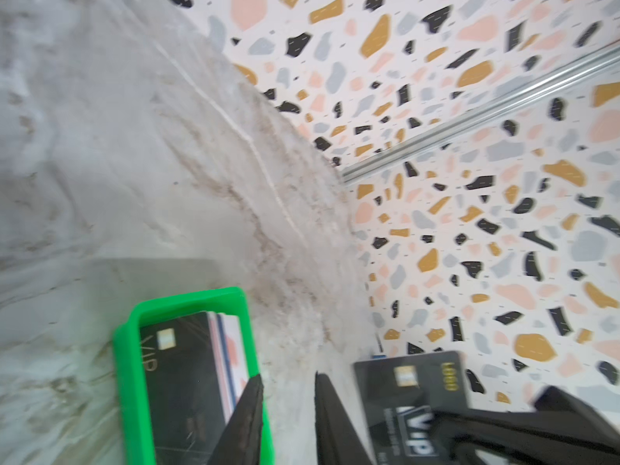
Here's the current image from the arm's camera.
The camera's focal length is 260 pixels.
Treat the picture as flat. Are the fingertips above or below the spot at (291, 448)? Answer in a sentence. The fingertips appear above the spot at (291, 448) in the picture.
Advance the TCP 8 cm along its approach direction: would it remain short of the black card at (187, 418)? no
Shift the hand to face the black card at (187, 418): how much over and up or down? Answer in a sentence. Relative to where the gripper currently aims, the black card at (187, 418) lies 6.3 cm left and 7.8 cm down.
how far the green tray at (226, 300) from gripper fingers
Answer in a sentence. The gap from the gripper tips to the green tray is around 12.4 cm.
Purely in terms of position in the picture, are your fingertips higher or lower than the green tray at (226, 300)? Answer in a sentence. The fingertips are lower in the picture.
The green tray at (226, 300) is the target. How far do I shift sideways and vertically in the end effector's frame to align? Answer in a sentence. To center the green tray at (226, 300) on the tool axis, the gripper moves 4.9 cm left and 4.6 cm down.
